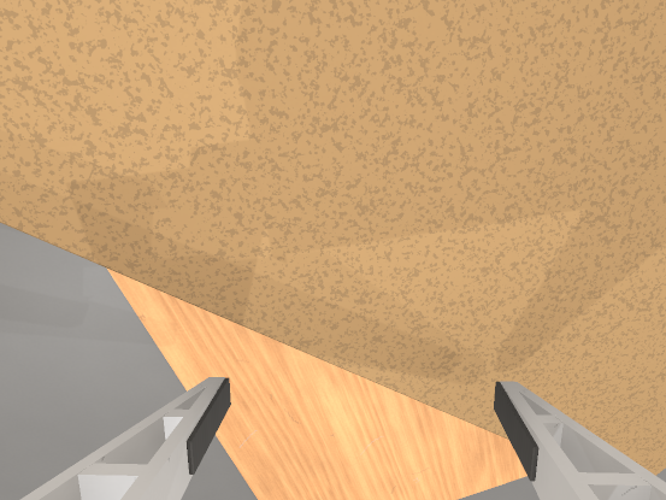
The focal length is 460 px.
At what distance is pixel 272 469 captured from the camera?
0.20m

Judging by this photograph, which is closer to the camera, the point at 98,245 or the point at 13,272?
the point at 98,245

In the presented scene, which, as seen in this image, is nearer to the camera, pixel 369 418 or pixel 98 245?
pixel 98 245

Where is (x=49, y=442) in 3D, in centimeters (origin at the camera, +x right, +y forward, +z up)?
(-10.4, 17.3, -7.1)

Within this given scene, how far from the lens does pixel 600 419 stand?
0.515ft

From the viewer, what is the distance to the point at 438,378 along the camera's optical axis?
0.450ft

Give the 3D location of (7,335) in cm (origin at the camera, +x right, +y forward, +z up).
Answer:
(-10.3, 15.0, -2.7)

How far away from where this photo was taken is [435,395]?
0.460ft

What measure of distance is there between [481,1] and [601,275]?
3.23 inches

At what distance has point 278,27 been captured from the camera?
0.09 meters

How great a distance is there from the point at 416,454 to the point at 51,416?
0.15 m

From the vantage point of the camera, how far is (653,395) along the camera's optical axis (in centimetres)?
15.5

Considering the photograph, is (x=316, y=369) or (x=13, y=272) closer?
(x=13, y=272)

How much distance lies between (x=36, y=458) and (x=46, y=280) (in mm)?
80

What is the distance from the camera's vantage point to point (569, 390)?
14.8cm

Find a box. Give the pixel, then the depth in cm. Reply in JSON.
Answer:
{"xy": [396, 170], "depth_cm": 10.5}

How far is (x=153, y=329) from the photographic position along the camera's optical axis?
15.5cm

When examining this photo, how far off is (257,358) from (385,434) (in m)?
0.07
